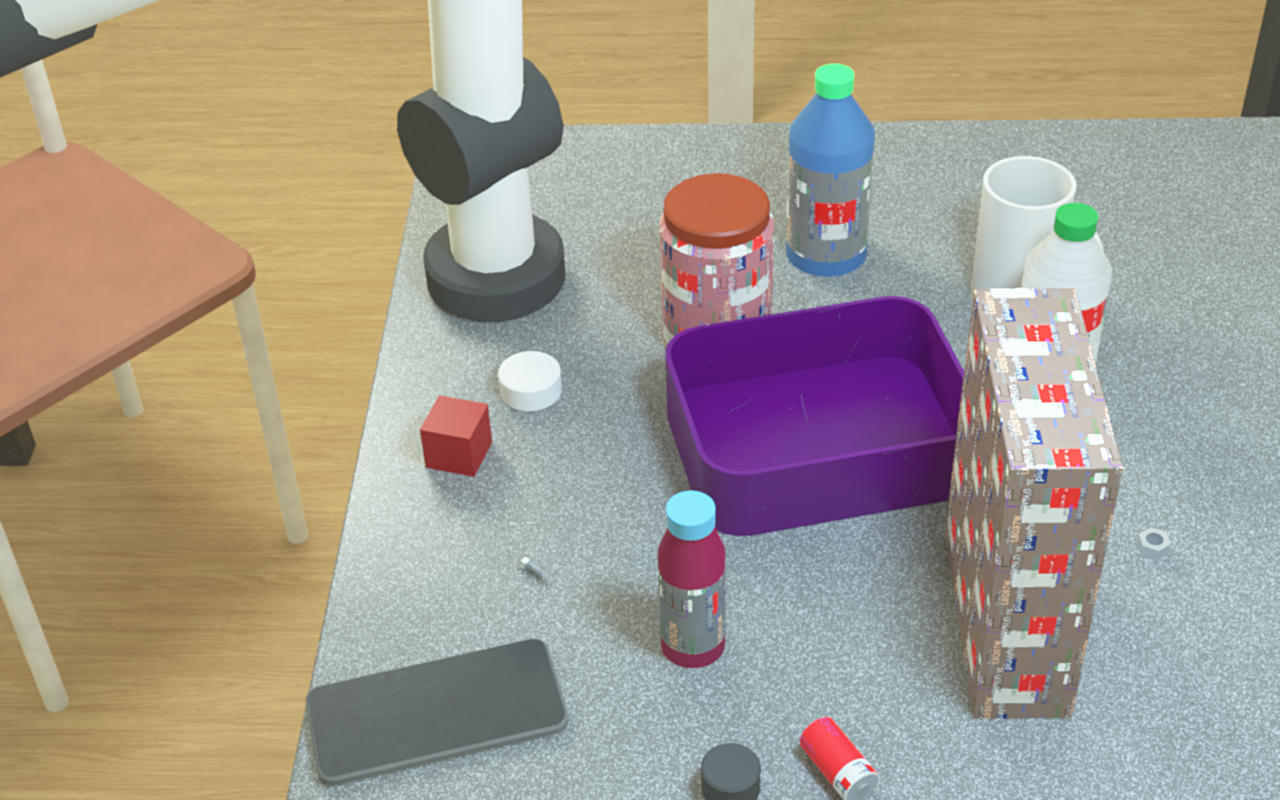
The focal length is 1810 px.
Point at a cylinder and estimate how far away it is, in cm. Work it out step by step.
Location: (530, 381)
Endpoints: (499, 384), (560, 377)
Size in the image = √((560 - 499)² + (384 - 377)²) = 61 px
Actual size ≈ 4.6 cm
Depth = focal length × actual size / size in the image = 1810 × 4.6 / 61 = 136.5 cm
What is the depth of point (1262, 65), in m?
2.35
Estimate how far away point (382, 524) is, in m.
1.30
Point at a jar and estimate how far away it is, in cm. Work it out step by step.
Location: (715, 252)
Endpoints: (715, 173), (719, 322)
Size in the image = √((719 - 715)² + (322 - 173)²) = 149 px
Actual size ≈ 11.3 cm
Depth = focal length × actual size / size in the image = 1810 × 11.3 / 149 = 137.3 cm
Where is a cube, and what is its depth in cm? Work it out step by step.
Location: (456, 436)
Endpoints: (449, 472), (462, 399)
Size in the image = √((462 - 449)² + (472 - 399)²) = 74 px
Actual size ≈ 5.4 cm
Depth = focal length × actual size / size in the image = 1810 × 5.4 / 74 = 132.1 cm
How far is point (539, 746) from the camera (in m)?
1.15
